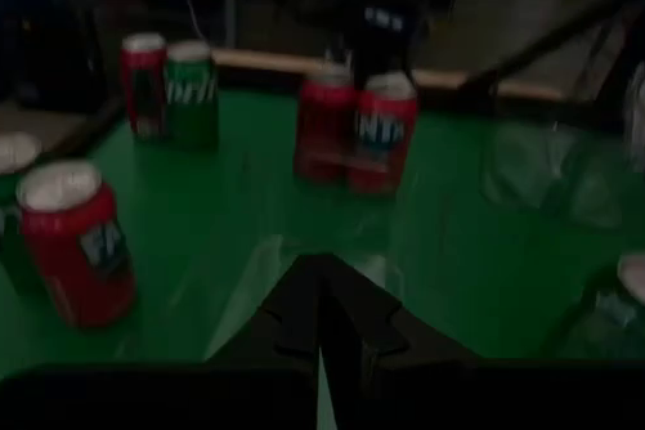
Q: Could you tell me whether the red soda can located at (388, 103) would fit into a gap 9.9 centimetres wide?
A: yes
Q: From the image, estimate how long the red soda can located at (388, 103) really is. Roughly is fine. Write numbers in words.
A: thirteen centimetres
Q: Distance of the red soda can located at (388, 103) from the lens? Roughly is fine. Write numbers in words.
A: forty-two centimetres
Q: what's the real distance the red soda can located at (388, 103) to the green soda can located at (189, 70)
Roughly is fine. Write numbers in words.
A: twenty-three centimetres
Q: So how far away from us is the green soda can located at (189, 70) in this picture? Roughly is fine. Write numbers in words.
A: forty-nine centimetres
